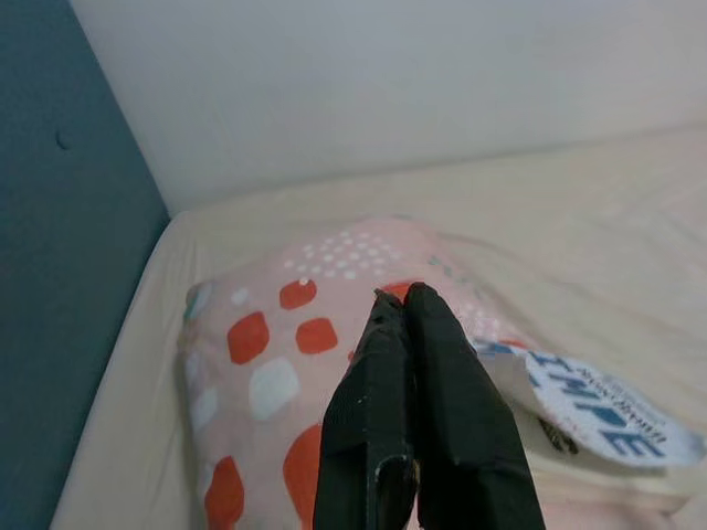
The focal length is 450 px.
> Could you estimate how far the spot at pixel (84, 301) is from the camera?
Looks like 60.0 cm.
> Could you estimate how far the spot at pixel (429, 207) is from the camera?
Looks like 82.8 cm.
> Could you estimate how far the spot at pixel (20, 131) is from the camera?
Looks like 53.2 cm.
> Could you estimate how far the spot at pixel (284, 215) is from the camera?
Looks like 85.8 cm.
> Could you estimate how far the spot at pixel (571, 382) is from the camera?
Looks like 37.9 cm.
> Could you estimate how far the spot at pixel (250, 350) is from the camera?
Looks like 42.1 cm.
